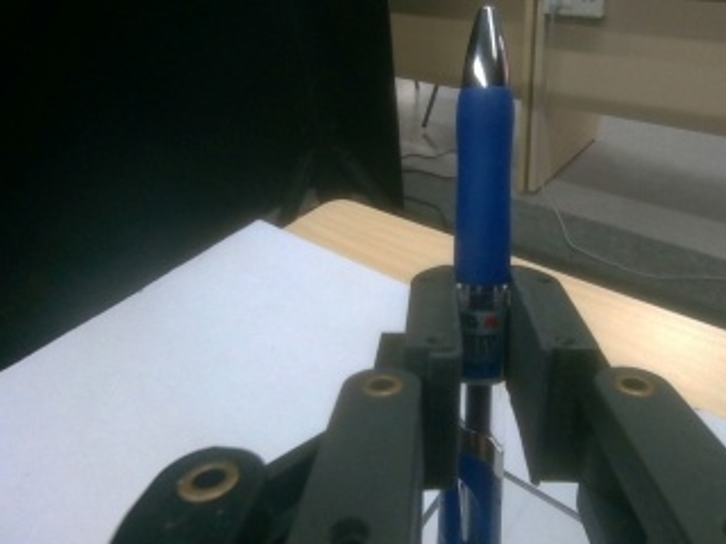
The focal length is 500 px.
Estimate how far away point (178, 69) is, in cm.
86.4
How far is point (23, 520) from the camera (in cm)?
25.4
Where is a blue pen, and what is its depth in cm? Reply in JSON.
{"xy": [468, 520], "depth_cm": 8.8}
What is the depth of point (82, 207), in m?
0.807
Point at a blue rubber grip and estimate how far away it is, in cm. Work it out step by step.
Pixel: (486, 109)
Endpoints: (482, 284), (486, 89)
Size in the image = √((486 - 482)² + (284 - 89)²) = 195 px
Physical size ≈ 3.3 cm
Distance = focal length × physical size / size in the image = 500 × 3.3 / 195 = 8.5 cm
